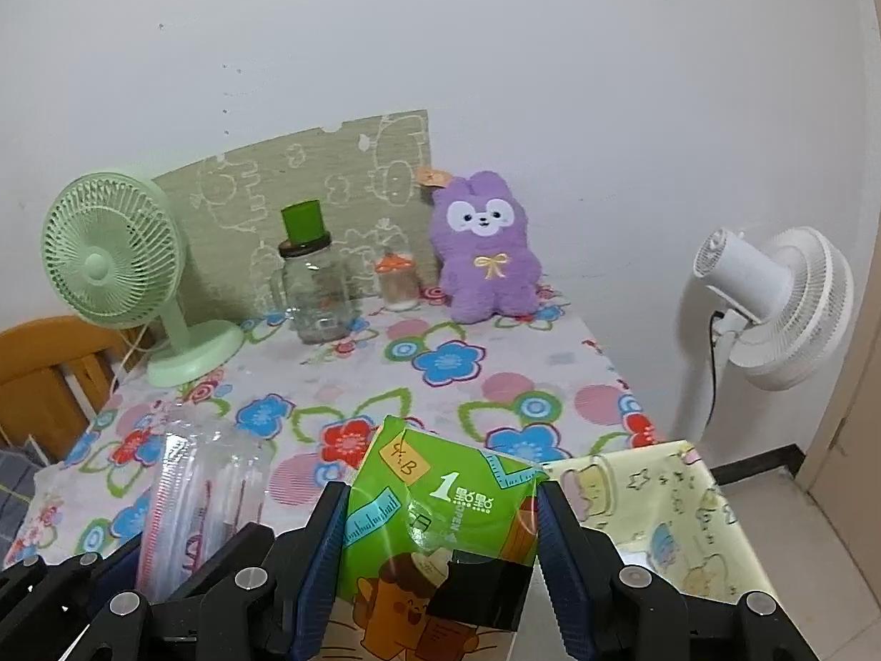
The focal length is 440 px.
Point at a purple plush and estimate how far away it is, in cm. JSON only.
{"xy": [491, 271], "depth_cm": 54.9}
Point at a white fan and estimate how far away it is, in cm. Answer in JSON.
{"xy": [789, 293], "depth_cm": 51.5}
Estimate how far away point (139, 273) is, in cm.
42.4
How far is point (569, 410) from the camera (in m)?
0.41
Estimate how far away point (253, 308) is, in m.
0.70
